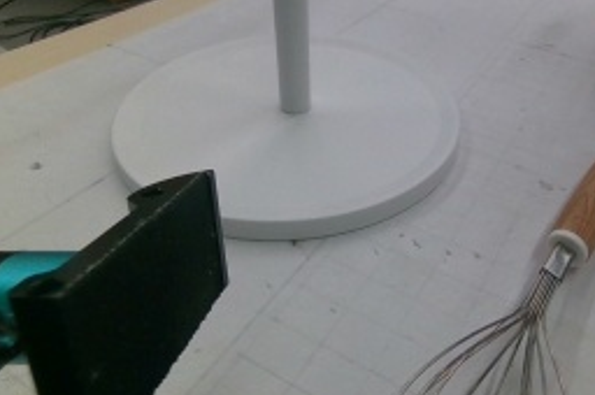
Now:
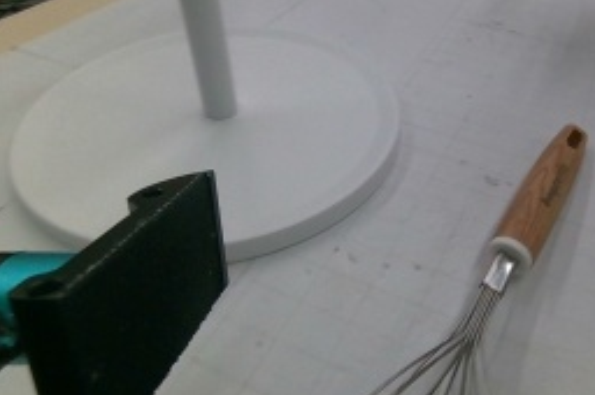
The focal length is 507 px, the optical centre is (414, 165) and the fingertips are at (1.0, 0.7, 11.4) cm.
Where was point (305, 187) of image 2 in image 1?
[373, 177]
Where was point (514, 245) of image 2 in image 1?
[573, 237]
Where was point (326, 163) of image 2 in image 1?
[392, 158]
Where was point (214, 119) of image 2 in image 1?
[290, 114]
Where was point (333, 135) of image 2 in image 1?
[398, 135]
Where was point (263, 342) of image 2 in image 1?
[336, 309]
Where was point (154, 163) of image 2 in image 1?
[237, 149]
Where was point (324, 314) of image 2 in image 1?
[392, 289]
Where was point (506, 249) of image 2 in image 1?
[564, 242]
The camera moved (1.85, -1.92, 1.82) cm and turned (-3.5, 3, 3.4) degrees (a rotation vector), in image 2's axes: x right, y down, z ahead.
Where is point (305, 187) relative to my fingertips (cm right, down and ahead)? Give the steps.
Match in image 1: (373, 177)
Lens distortion: small
Corrected for the turn = (373, 177) rotated by (3.5, -3, -3.4) degrees = (346, 149)
Parallax in x = 346 - 305 = 41 px
Pixels from centre = 346 - 414 = -68 px
Depth = (focal length · move right - pixels from centre · move ahead) / parallax = (507 · 1.85 - (-68) · 1.82) / 41 = (937.95 - (-123.76)) / 41 = 1061.71 / 41 = 25.9 cm
Right of the camera = (x - centre x) · depth / focal length = (305 - 414) · 25.9 / 507 = -5.6 cm
Down from the camera = (y - centre y) · depth / focal length = (187 - 165) · 25.9 / 507 = 1.1 cm
From the fingertips = (right, down, depth) - fingertips = (-5.6, 1.1, 25.9) - (1.0, 0.7, 11.4) = (-6.6, 0.4, 14.5) cm
Between the fingers? no
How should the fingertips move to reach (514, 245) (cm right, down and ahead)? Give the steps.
Match in image 1: (573, 237)
Lens distortion: small
Corrected for the turn = (573, 237) rotated by (3.5, -3, -3.4) degrees = (546, 196)
Parallax in y = 196 - 245 = -49 px
Pixels from centre = 196 - 165 = 31 px
Depth = (focal length · move down - pixels from centre · move ahead) / parallax = (507 · (-1.92) - 31 · 1.82) / (-49) = (-973.44 - 56.42) / (-49) = -1029.86 / (-49) = 21.0 cm
Right of the camera = (x - centre x) · depth / focal length = (514 - 414) · 21.0 / 507 = 4.1 cm
Down from the camera = (y - centre y) · depth / focal length = (245 - 165) · 21.0 / 507 = 3.3 cm
From the fingertips = (right, down, depth) - fingertips = (4.1, 3.3, 21.0) - (1.0, 0.7, 11.4) = (3.1, 2.6, 9.6) cm
Between the fingers? no
